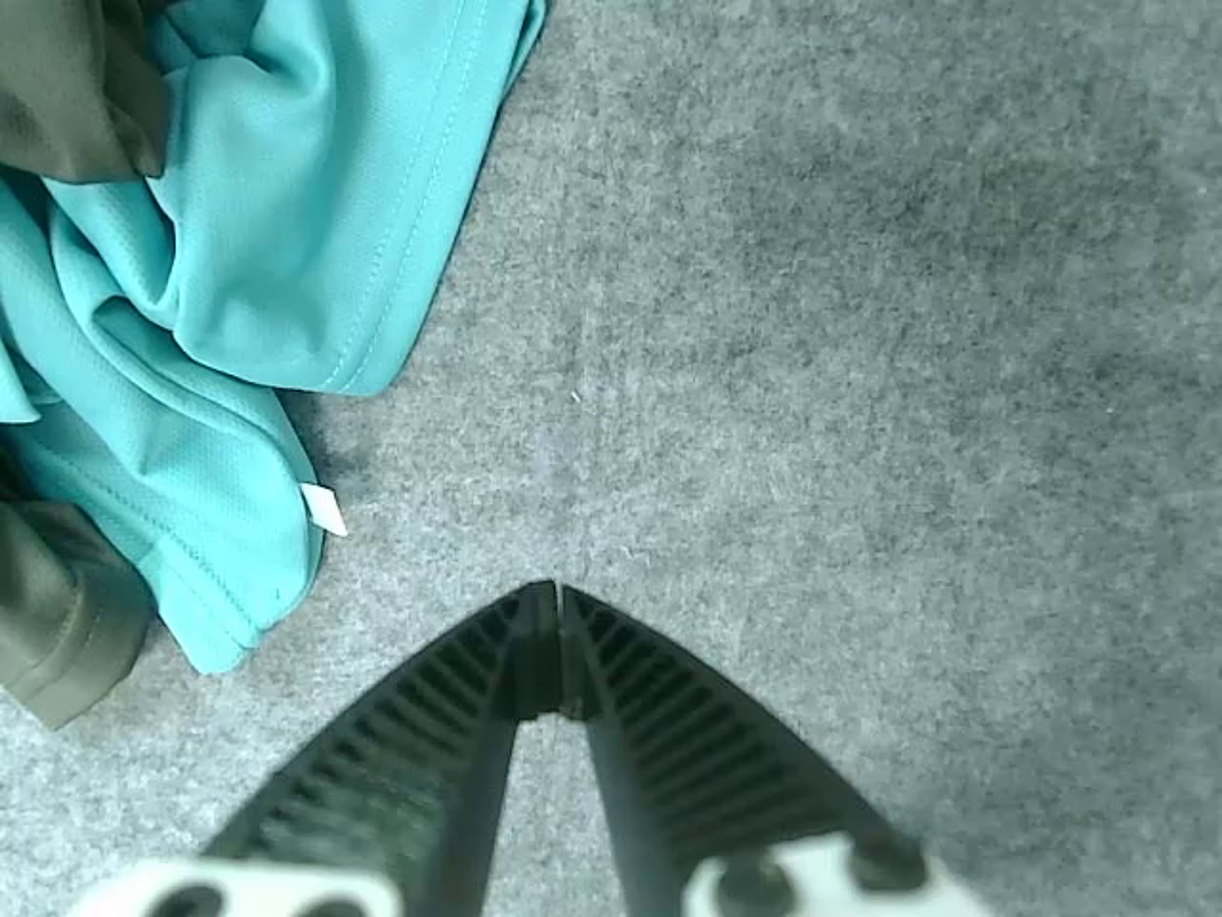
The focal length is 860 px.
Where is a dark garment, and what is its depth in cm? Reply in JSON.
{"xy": [83, 94], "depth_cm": 15.7}
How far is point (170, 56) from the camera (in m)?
0.203
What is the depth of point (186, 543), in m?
0.234
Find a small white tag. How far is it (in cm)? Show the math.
Pixel: (319, 497)
Endpoints: (315, 486), (332, 533)
Size in the image = √((332 - 315)² + (533 - 486)²) = 50 px
Real size ≈ 1.4 cm
Depth = focal length × real size / size in the image = 860 × 1.4 / 50 = 24.1 cm
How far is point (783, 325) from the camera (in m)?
0.218
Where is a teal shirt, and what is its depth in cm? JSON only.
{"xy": [281, 258], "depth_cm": 20.0}
